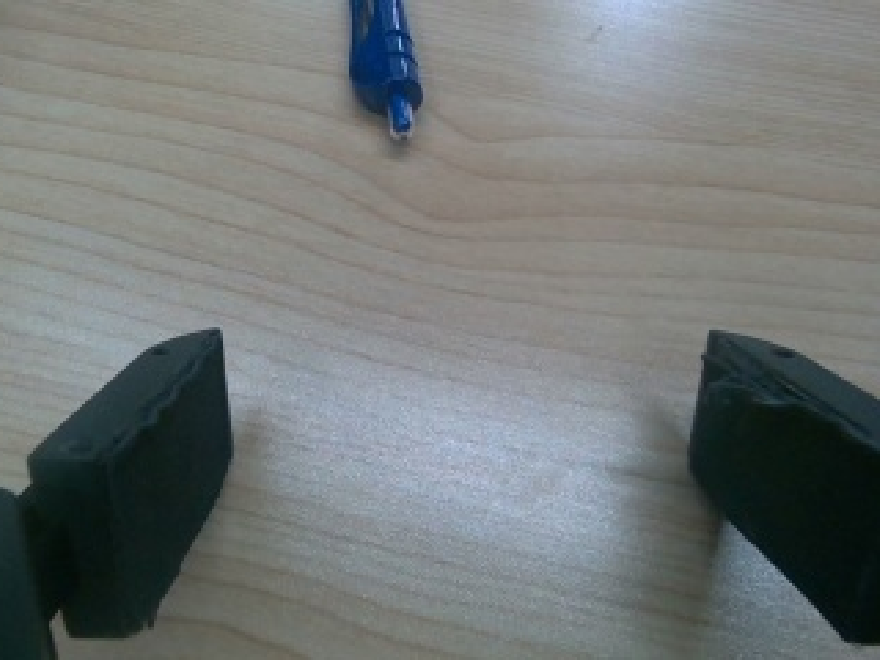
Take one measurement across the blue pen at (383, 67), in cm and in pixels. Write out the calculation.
True span ≈ 1.5 cm
Endpoints: (350, 75), (412, 62)
Apparent span = sqrt((412 - 350)^2 + (75 - 62)^2) = 63 px
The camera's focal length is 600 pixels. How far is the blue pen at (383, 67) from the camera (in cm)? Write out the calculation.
Distance from the camera = focal length * true span / apparent span = 600 * 1.5 / 63 = 14.3 cm
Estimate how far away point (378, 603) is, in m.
0.093
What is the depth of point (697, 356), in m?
0.113
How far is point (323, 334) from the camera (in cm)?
11.4
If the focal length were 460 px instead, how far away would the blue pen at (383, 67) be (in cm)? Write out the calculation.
Distance from the camera = focal length * true span / apparent span = 460 * 1.5 / 63 = 11.0 cm
